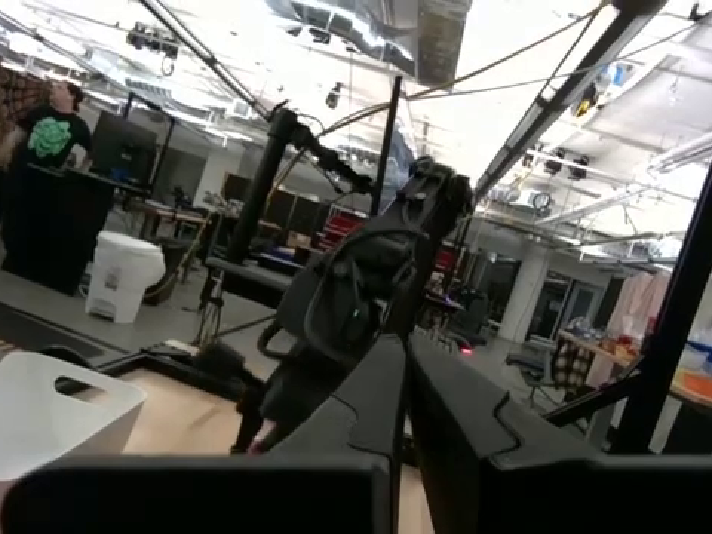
Give me the range from the camera to point 519,350.
4.80 m
does the camera sit more than 2 m from point 500,353
yes
Farther one, point 88,429 or point 42,315?
point 42,315
Which is closer to where the photo was taken from, point 530,33 or point 294,22?
point 530,33
I want to know how far point 386,37 is from the camera.
3.77 m
How long would a straight line from point 88,429 to point 530,33 be?
3.62 m
What is the true 3D distance from point 42,315 to point 294,22?
3.03 m
